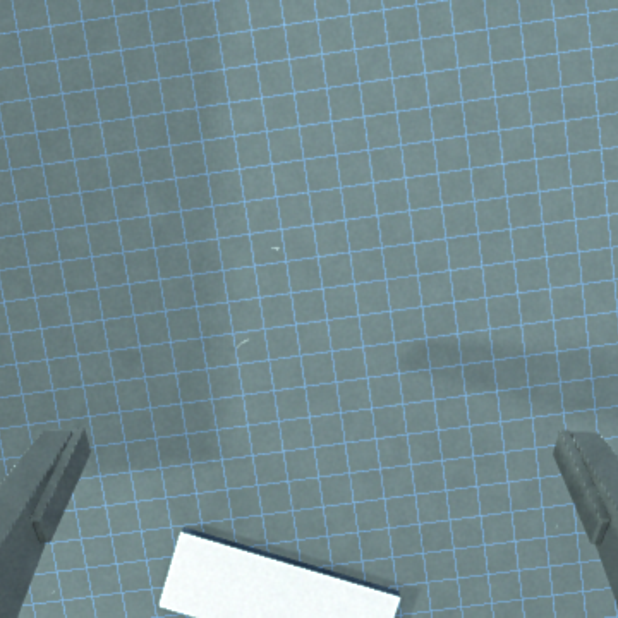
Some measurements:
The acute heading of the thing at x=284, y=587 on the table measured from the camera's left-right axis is 17 deg.
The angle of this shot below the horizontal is 84 deg.
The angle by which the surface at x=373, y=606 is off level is 0 deg.
